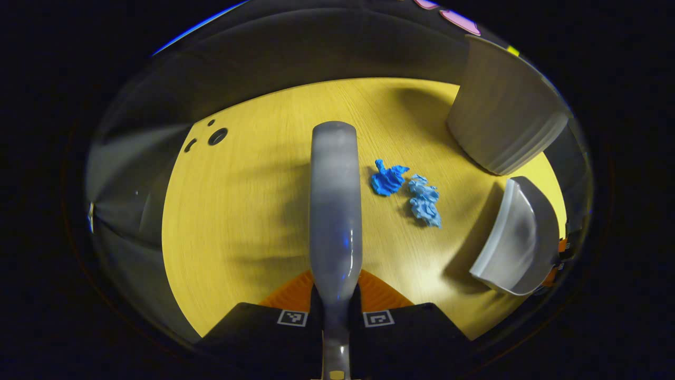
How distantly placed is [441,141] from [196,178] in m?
0.449

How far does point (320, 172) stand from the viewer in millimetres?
122

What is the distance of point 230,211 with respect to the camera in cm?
20.8

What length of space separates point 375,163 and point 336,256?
139 mm

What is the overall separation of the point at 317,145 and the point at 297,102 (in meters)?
0.249

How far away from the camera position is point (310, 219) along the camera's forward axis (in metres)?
0.116

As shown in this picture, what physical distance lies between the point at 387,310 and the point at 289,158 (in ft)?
0.765

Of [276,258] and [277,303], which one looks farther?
[276,258]

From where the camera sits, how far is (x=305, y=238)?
0.611ft

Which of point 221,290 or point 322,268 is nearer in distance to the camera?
point 322,268

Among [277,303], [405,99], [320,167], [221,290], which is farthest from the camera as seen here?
[405,99]

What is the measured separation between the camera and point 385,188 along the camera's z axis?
7.52 inches

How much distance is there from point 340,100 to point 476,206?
1.048 feet

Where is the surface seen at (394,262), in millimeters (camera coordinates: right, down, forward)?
(64, 87, 165)

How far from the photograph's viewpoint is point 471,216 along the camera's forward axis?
17.8cm

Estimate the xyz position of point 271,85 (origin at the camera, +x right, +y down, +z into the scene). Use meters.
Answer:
(-0.158, -0.296, 0.308)

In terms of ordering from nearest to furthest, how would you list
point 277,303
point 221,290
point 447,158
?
point 277,303
point 221,290
point 447,158

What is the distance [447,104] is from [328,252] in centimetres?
41.2

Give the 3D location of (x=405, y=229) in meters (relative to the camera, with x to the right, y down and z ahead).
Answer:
(0.079, 0.047, 0.179)

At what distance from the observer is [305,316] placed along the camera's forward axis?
0.063 metres

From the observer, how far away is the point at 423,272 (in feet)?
0.515

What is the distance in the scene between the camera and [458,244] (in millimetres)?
164

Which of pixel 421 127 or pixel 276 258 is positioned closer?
pixel 276 258
